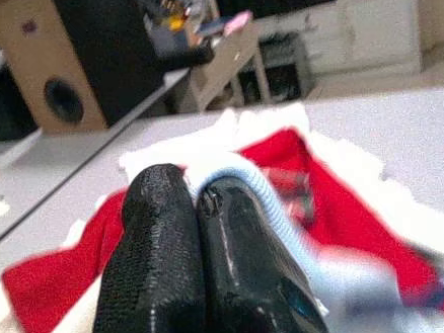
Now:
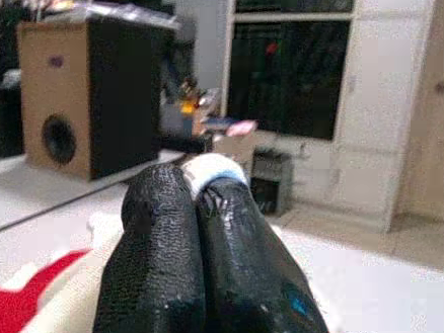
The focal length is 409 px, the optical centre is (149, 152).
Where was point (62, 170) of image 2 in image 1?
[78, 128]
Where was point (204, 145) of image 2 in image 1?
[204, 53]
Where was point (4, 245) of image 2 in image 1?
[51, 213]
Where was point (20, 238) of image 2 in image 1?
[63, 202]
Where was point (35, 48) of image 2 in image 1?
[5, 21]
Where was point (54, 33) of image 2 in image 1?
[15, 0]
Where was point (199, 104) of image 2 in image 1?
[186, 15]
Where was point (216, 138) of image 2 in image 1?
[214, 42]
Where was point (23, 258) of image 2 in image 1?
[72, 218]
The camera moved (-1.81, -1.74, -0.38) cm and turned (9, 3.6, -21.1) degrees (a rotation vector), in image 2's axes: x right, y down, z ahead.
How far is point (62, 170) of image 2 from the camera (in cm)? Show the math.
In image 1: (78, 128)
Lens distortion: small
Corrected for the turn = (78, 128) rotated by (-9, -3.6, 21.1) degrees = (54, 162)
Parallax in x = 54 - 62 = -8 px, too small to triangulate
Depth by eye ≈ 94.9 cm
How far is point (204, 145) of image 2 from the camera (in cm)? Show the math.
In image 1: (204, 53)
Lens distortion: small
Corrected for the turn = (204, 53) rotated by (-9, -3.6, 21.1) degrees = (197, 139)
Parallax in x = 197 - 204 = -7 px, too small to triangulate
Depth by eye ≈ 112.6 cm
